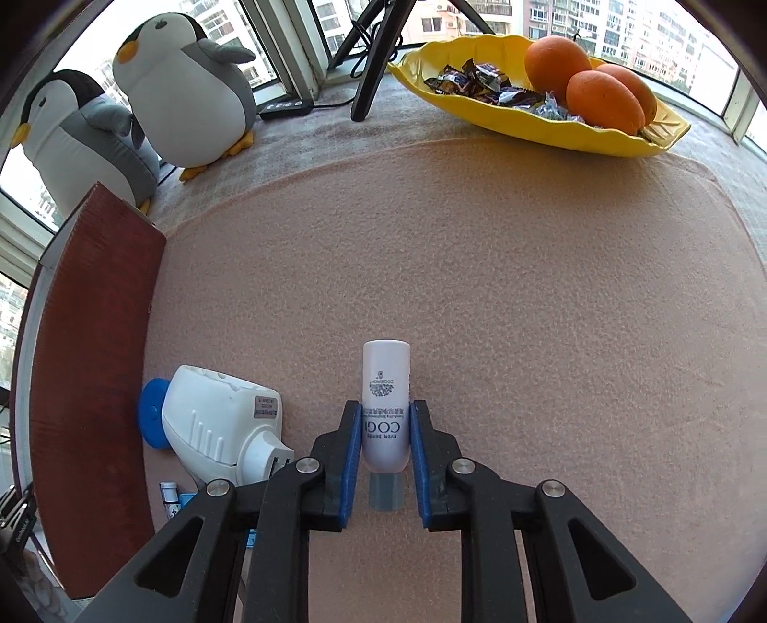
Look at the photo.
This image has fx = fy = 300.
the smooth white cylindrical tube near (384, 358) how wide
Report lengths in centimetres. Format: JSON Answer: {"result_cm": 2}
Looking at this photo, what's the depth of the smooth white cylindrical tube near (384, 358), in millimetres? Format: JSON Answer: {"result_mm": 115}
